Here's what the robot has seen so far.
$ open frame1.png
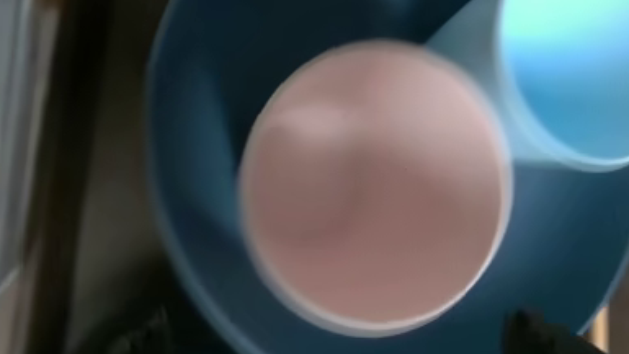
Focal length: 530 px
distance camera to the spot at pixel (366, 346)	20.3 cm
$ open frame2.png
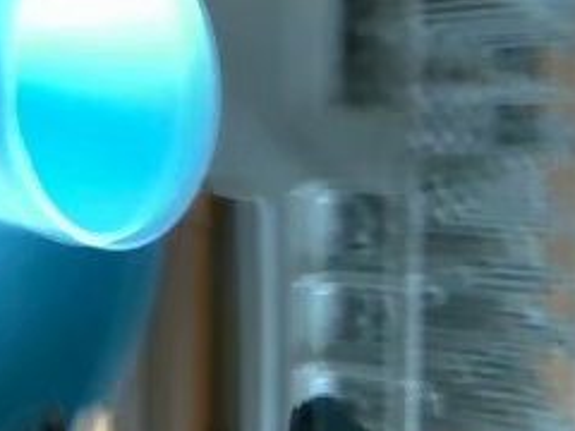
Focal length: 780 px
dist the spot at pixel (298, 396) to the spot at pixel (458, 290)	31.7 cm
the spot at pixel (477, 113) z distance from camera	71.7 cm
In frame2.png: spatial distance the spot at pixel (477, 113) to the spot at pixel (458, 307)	19.2 cm
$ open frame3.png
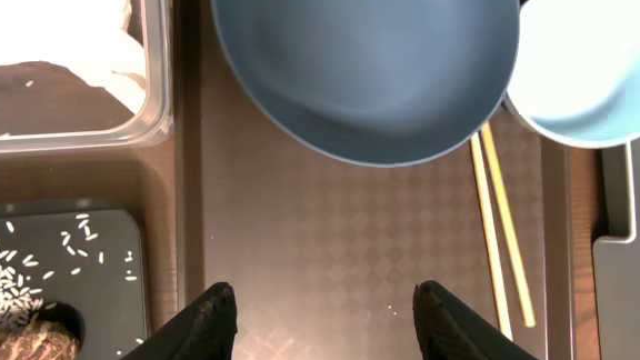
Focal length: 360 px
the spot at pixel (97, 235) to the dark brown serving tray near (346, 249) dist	16.2 cm
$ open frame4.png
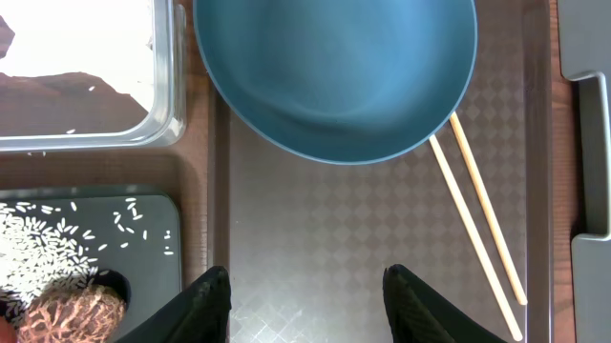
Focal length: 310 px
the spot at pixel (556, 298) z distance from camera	29.8 cm
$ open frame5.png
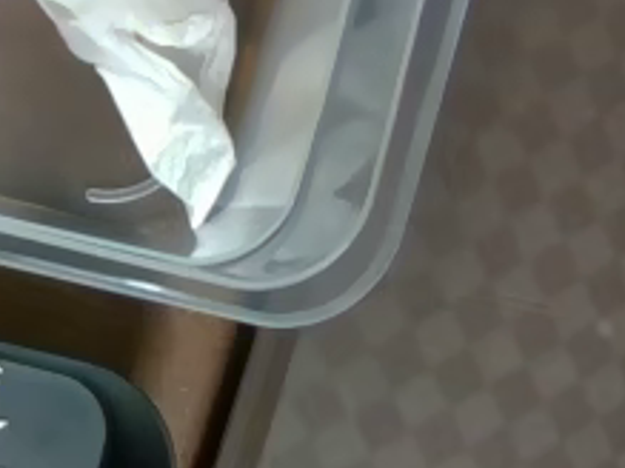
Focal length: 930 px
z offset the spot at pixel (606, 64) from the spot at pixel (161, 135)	5.5 cm
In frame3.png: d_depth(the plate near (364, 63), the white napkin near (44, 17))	5.8 cm
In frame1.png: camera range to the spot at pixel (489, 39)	15.7 cm
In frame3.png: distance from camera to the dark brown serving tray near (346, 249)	26.2 cm
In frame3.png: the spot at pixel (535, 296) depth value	29.4 cm
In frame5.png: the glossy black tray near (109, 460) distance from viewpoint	22.4 cm
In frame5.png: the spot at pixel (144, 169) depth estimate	22.7 cm
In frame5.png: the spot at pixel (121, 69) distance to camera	21.0 cm
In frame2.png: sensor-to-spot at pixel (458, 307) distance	61.9 cm
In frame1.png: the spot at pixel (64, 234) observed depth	19.8 cm
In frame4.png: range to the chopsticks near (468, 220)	27.8 cm
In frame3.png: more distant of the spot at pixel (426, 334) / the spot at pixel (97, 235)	the spot at pixel (97, 235)
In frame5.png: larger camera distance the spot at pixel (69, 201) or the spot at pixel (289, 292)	the spot at pixel (69, 201)
